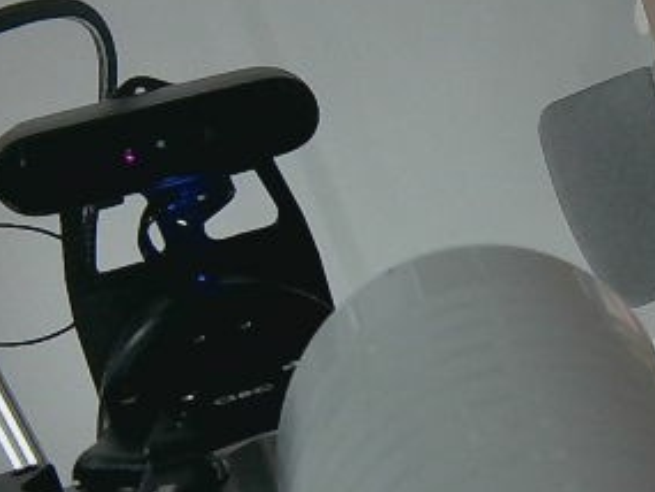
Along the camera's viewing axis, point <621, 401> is 0.126 metres out.
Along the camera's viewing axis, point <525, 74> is 2.221 metres out.
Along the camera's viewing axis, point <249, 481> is 0.229 metres out.
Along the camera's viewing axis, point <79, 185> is 0.279 metres out.
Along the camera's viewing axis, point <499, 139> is 2.259 metres out.
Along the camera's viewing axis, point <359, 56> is 2.234 metres out.
